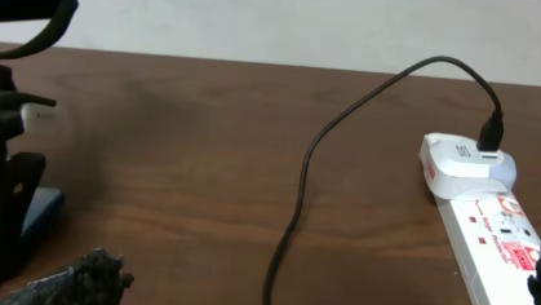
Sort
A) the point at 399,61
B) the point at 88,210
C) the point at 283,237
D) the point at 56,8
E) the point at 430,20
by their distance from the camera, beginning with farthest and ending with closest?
the point at 399,61 → the point at 430,20 → the point at 88,210 → the point at 283,237 → the point at 56,8

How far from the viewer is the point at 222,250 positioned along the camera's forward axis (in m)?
0.32

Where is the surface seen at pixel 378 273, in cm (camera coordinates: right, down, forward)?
(7.8, 8.6, 29.6)

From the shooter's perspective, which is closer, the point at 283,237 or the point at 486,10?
the point at 283,237

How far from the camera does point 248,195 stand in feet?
1.20

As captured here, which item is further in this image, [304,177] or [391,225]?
[304,177]

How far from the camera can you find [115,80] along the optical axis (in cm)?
54.9

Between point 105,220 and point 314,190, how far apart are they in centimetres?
17.0

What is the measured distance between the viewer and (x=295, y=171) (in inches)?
15.57

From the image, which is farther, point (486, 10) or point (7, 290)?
point (486, 10)

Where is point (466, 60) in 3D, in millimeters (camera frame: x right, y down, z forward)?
(273, -129, 552)

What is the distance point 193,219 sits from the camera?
0.34 meters

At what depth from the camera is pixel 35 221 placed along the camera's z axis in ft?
1.04

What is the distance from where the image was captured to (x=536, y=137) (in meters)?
0.44

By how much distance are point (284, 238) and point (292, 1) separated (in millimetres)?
347

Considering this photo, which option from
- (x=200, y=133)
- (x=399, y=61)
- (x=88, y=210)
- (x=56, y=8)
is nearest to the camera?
(x=56, y=8)

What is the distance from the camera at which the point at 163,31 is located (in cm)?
59.6

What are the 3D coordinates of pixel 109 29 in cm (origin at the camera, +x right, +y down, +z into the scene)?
(-22.4, -17.4, 60.6)

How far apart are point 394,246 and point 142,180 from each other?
0.22 metres

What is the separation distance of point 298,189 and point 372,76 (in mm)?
269

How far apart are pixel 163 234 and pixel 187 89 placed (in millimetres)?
245

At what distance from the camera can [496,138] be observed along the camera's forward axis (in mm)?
332

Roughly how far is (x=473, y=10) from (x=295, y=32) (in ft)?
0.78
